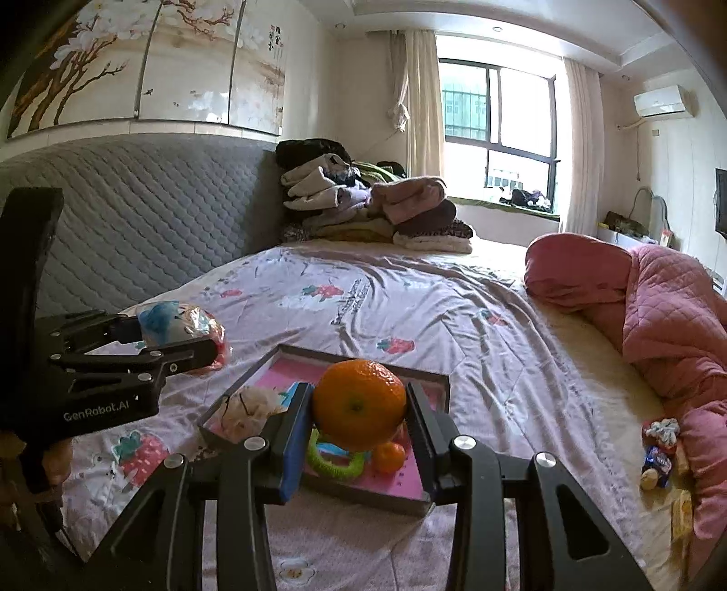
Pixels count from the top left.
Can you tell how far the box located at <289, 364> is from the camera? Approx. 47.4 centimeters.
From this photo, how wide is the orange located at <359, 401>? Approx. 3.6 centimeters.
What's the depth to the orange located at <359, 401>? Approx. 10.1 centimeters.
